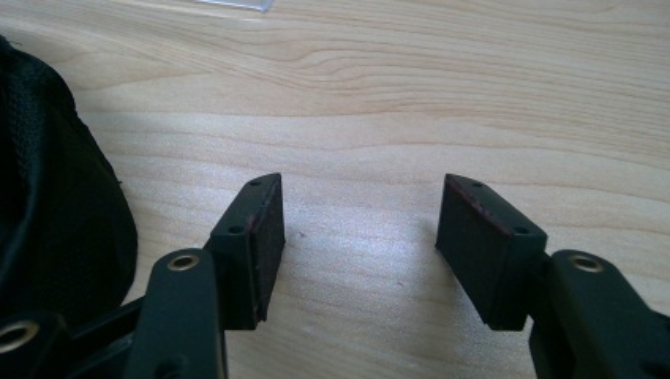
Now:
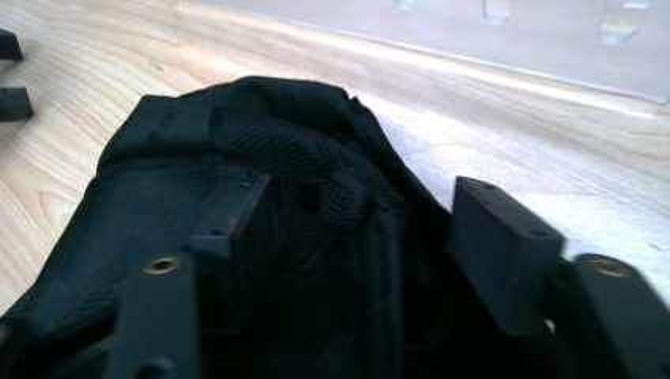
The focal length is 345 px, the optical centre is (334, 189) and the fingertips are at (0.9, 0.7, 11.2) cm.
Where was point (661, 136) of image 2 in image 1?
[262, 31]
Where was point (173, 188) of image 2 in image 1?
out of view
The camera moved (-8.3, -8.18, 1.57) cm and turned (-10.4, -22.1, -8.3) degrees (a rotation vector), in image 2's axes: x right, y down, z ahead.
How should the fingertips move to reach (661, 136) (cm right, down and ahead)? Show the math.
In image 1: (262, 31)
Lens distortion: small
Corrected for the turn = (262, 31) rotated by (10.4, 22.1, 8.3) degrees = (428, -55)
Disparity in x = 428 - 661 = -233 px
Pixels from centre = 428 - 334 = 94 px
Depth = (focal length * move right - pixels from centre * move ahead) / disparity = (345 * (-8.3) - 94 * 1.57) / (-233) = (-2863.5 - 147.58) / (-233) = -3011.08 / (-233) = 12.9 cm
Right of the camera = (x - centre x) * depth / focal length = (661 - 334) * 12.9 / 345 = 12.2 cm
Down from the camera = (y - centre y) * depth / focal length = (136 - 189) * 12.9 / 345 = -2.0 cm
From the fingertips = (right, down, depth) - fingertips = (12.2, -2.0, 12.9) - (0.9, 0.7, 11.2) = (11.3, -2.7, 1.7) cm
If I closed now, would that point be between the fingertips? no
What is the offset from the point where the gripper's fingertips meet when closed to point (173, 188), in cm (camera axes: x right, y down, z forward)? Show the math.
In image 1: out of view, so can't triangulate
Depth by eye ≈ 12.6 cm
Right of the camera = (x - centre x) * depth / focal length = (173 - 334) * 12.6 / 345 = -5.9 cm
Down from the camera = (y - centre y) * depth / focal length = (188 - 189) * 12.6 / 345 = 0.0 cm
From the fingertips = (right, down, depth) - fingertips = (-5.9, 0.0, 12.6) - (0.9, 0.7, 11.2) = (-6.8, -0.7, 1.4) cm
If I closed now, would that point be between the fingertips? no
